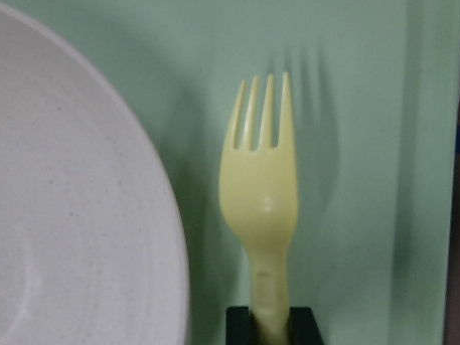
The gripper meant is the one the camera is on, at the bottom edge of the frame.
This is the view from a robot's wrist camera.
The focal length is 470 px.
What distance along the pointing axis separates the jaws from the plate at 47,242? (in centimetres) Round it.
about 2 centimetres
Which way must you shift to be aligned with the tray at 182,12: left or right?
left
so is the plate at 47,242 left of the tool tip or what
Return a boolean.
true
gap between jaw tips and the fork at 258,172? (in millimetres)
about 57 millimetres
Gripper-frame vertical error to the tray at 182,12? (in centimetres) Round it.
up: 11 centimetres
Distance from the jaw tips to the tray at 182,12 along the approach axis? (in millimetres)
about 25 millimetres
